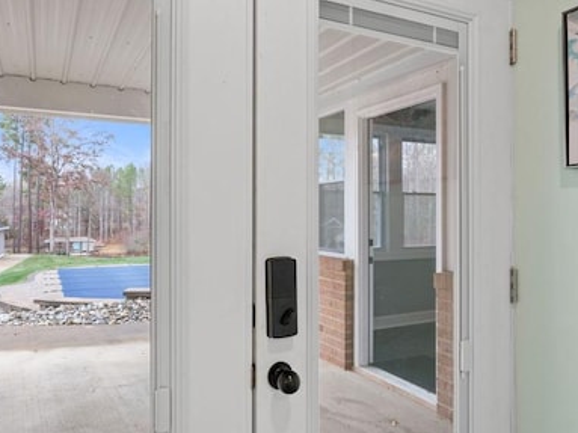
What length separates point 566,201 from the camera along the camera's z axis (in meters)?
1.51

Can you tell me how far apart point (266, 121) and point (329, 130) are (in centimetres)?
23

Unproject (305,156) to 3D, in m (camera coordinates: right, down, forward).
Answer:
(0.04, -0.17, 1.27)

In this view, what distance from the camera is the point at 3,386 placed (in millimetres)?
990

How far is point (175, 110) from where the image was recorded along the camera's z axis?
3.62 feet

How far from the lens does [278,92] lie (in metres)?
1.23

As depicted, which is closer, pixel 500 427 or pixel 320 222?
pixel 320 222

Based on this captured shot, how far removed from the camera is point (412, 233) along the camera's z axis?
1.54m

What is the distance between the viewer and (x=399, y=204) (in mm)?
1522

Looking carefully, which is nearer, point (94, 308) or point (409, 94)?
point (94, 308)

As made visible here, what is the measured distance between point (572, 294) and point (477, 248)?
0.31 metres

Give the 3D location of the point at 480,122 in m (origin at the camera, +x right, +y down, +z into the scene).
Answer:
(0.64, -0.31, 1.59)

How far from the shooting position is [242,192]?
1.18 metres

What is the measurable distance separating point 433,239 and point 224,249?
760 mm

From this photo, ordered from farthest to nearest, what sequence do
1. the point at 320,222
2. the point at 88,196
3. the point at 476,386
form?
the point at 476,386
the point at 320,222
the point at 88,196

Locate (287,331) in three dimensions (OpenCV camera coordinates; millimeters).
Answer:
(-7, 302, 1195)

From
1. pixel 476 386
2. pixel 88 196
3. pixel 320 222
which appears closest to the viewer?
pixel 88 196

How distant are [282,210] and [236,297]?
264 millimetres

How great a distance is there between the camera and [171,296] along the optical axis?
3.61 ft

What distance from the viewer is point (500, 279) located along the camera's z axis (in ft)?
5.32

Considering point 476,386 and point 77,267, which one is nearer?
point 77,267

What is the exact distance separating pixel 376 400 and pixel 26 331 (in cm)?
103

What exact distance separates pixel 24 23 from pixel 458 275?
4.72 ft
